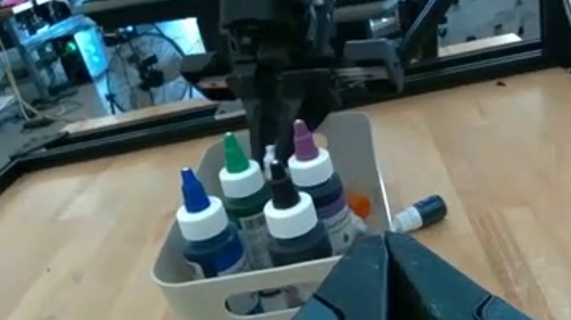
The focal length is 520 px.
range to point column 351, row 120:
42.8 cm
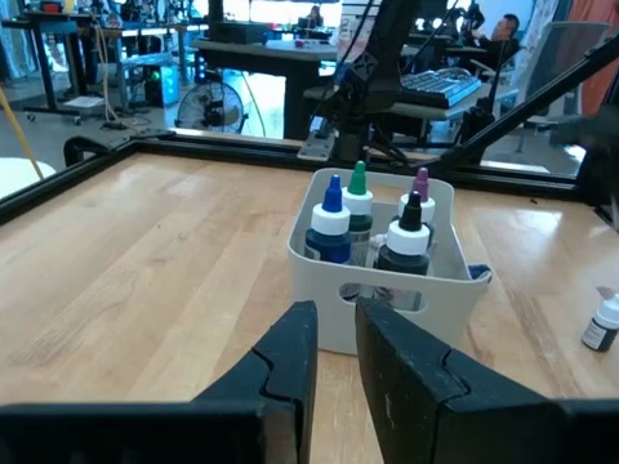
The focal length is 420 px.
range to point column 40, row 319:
31.8 cm
